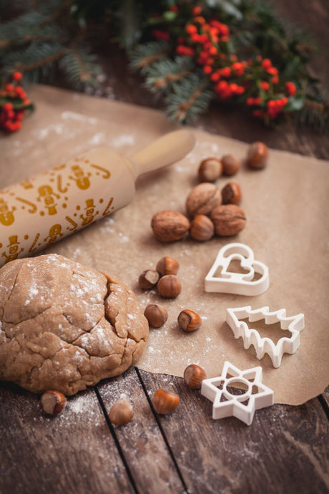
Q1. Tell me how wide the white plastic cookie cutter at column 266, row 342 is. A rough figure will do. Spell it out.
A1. Four centimetres

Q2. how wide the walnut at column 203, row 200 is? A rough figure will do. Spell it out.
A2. Three centimetres

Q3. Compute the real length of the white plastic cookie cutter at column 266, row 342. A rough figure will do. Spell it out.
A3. Seven centimetres

